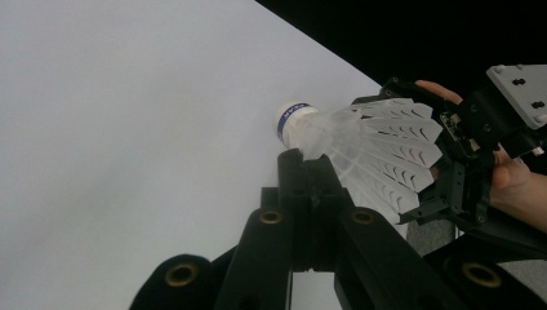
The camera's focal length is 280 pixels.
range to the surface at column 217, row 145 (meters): 0.285
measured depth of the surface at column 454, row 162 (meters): 0.242
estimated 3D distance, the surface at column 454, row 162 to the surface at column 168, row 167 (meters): 0.255
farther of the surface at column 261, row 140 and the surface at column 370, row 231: surface at column 261, row 140
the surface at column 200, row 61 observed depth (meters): 0.324
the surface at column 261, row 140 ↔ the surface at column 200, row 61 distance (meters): 0.118
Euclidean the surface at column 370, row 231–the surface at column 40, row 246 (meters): 0.234
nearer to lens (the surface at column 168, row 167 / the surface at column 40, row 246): surface at column 40, row 246
